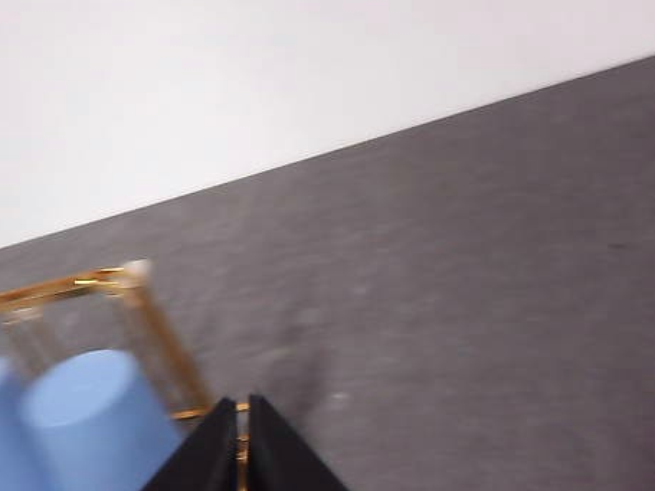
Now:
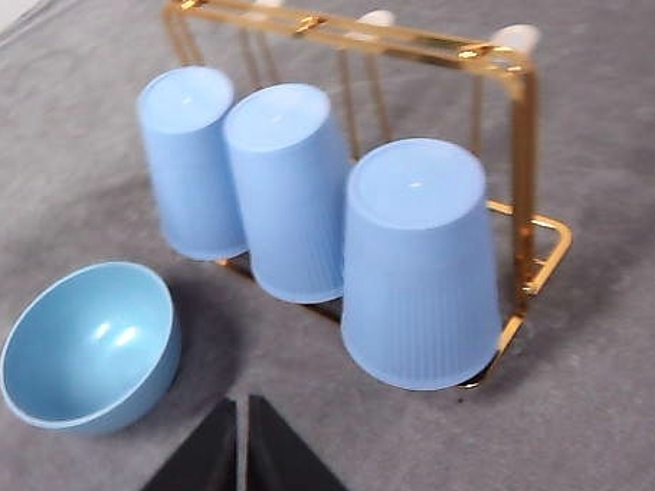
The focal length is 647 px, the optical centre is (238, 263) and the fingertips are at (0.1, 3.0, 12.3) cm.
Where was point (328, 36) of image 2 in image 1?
out of view
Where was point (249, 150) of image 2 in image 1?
out of view
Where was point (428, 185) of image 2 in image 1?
[93, 381]
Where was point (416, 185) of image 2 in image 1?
[84, 385]
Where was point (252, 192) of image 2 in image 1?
out of view
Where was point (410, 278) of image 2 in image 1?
[112, 462]
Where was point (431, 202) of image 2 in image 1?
[98, 391]
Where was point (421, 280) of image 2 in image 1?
[120, 460]
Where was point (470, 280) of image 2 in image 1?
[156, 448]
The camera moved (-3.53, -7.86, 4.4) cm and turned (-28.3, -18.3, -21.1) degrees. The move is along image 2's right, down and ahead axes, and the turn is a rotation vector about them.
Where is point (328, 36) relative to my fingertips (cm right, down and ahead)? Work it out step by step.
Same point in image 1: out of view, so can't triangulate
Estimated depth ≈ 31.6 cm
Right of the camera = (x − centre x) × depth / focal length = (328 − 238) × 31.6 / 647 = 4.4 cm
Down from the camera = (y − centre y) × depth / focal length = (36 − 263) × 31.6 / 647 = -11.1 cm
From the fingertips = (right, down, depth) − fingertips = (4.4, -11.1, 31.6) − (0.1, 3.0, 12.3) = (4.3, -14.1, 19.3) cm
Between the fingers? no
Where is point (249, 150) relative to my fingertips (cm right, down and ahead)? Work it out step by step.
Same point in image 1: out of view, so can't triangulate
Estimated depth ≈ 32.3 cm
Right of the camera = (x − centre x) × depth / focal length = (249 − 238) × 32.3 / 647 = 0.5 cm
Down from the camera = (y − centre y) × depth / focal length = (150 − 263) × 32.3 / 647 = -5.6 cm
From the fingertips = (right, down, depth) − fingertips = (0.5, -5.6, 32.3) − (0.1, 3.0, 12.3) = (0.4, -8.6, 20.0) cm
Between the fingers? no
